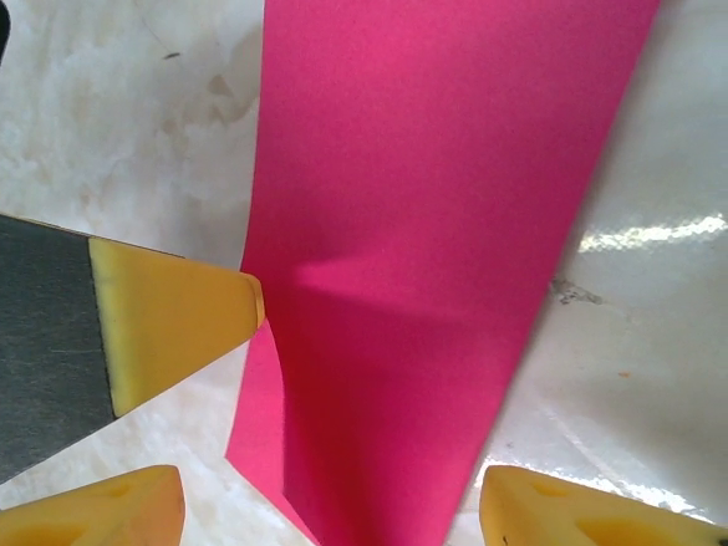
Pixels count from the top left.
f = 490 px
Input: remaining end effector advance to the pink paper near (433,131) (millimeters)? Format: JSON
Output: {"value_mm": 63}
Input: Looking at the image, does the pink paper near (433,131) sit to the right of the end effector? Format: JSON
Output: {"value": true}
